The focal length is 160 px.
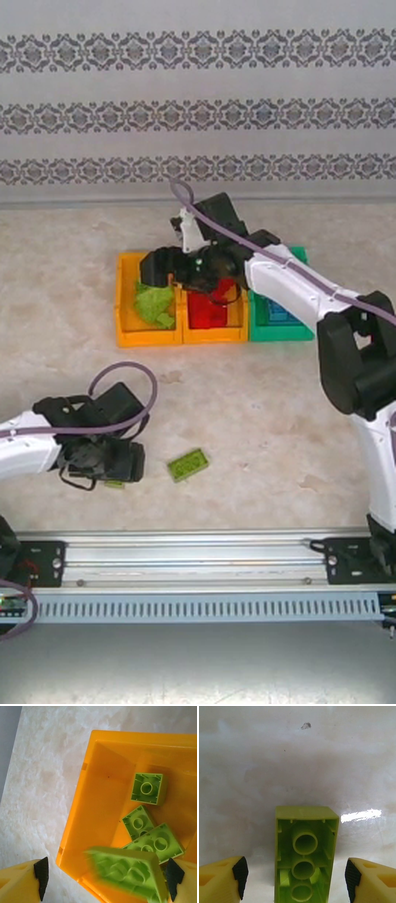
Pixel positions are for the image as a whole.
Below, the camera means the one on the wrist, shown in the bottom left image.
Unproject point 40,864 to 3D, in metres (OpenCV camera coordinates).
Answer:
(-0.030, 0.031, 0.084)

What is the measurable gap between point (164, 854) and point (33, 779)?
1.102 feet

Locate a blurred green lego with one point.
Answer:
(126, 870)

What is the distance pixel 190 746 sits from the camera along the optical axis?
9.6 centimetres

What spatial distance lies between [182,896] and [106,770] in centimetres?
12.7

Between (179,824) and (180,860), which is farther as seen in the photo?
(179,824)

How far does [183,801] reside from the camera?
6.41 inches

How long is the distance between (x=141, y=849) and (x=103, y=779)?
0.083 meters

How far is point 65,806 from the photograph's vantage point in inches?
11.63

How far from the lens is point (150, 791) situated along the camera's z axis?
0.536 ft

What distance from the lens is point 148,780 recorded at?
0.568 feet

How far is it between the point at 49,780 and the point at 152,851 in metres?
0.257

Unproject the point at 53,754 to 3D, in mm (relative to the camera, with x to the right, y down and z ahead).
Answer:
(-92, -103, 337)

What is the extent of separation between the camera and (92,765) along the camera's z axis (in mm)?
153

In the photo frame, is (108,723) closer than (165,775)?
No

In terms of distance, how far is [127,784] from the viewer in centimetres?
20.3

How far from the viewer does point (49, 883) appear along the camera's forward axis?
30.7 cm

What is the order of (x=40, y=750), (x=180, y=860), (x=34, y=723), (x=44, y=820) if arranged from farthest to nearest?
(x=34, y=723) > (x=40, y=750) > (x=44, y=820) > (x=180, y=860)
